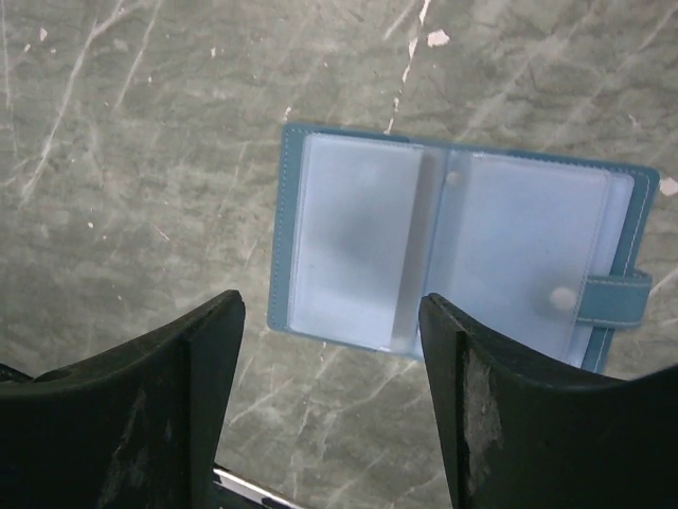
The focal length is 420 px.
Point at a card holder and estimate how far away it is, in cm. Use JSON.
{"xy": [389, 220], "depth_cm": 18.9}
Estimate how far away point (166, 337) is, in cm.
10.3
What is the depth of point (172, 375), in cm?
9.4
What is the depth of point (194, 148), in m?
0.212
